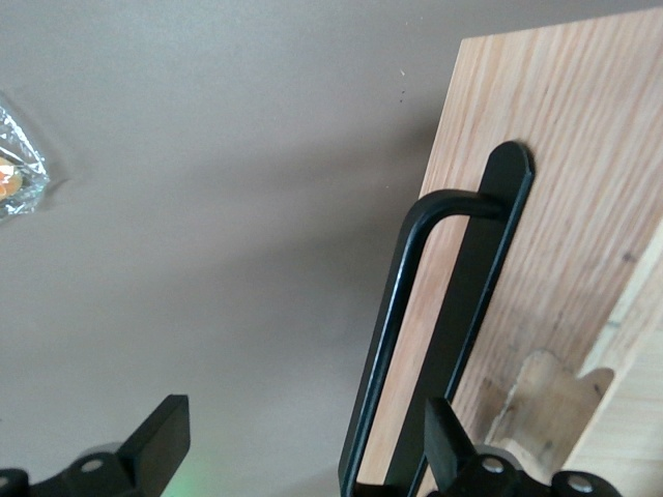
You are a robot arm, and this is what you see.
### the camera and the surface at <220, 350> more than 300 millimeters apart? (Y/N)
Y

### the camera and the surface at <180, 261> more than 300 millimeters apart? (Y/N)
Y

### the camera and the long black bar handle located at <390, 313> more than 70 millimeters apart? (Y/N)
Y

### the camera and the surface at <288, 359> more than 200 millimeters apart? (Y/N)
Y

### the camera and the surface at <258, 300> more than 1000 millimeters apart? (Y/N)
N

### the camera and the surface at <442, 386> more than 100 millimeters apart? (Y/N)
Y

